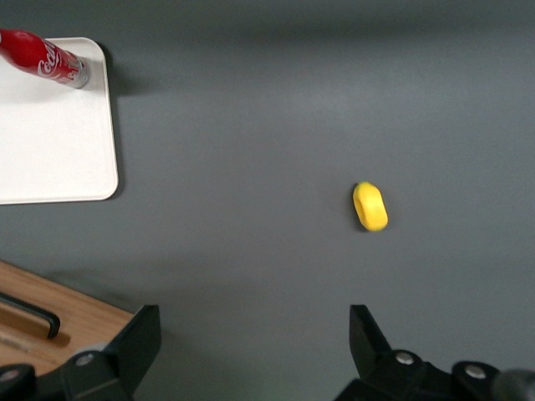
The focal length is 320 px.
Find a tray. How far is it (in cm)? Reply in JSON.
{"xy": [59, 142], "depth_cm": 54.9}
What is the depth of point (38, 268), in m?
0.578
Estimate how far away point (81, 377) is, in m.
0.087
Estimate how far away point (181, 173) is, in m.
0.560
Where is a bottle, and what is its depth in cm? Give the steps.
Pixel: (44, 59)
Edges: (34, 74), (50, 42)
Apparent size = sqrt((50 - 34)^2 + (74 - 42)^2) = 36 px
Real size: about 4.8 cm
Depth = focal length * real size / apparent size = 320 * 4.8 / 36 = 42.7 cm
